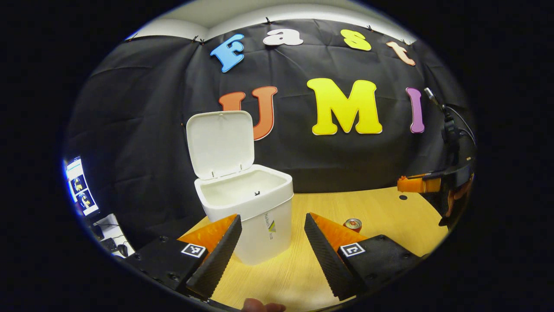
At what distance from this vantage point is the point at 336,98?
1.749ft

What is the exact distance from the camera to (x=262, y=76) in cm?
60.4

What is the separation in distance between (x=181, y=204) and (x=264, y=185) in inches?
27.14

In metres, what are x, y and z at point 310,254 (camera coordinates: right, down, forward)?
(0.107, 0.339, 0.332)

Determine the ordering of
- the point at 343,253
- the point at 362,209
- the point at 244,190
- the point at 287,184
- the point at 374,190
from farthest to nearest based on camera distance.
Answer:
the point at 374,190 > the point at 362,209 > the point at 244,190 > the point at 287,184 > the point at 343,253

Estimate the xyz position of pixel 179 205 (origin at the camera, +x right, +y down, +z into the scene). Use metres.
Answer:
(-0.631, 0.337, 0.694)

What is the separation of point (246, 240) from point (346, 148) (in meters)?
0.574

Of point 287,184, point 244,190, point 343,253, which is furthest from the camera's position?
point 244,190

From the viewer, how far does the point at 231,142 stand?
0.378 m

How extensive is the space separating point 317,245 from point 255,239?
0.721 ft

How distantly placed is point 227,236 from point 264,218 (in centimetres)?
17.9

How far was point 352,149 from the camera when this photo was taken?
57.8 centimetres

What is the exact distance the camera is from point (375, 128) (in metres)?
0.522

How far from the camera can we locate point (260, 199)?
0.246 metres

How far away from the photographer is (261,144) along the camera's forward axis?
670 mm

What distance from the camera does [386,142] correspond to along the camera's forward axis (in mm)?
520

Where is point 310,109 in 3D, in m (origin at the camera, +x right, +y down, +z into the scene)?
(0.151, -0.256, 0.579)

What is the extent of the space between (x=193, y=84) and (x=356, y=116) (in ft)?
3.096

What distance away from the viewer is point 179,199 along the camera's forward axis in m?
0.695

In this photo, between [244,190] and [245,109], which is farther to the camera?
[245,109]

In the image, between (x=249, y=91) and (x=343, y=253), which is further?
(x=249, y=91)

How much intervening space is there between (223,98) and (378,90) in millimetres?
826

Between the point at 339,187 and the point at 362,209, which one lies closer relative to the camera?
the point at 362,209
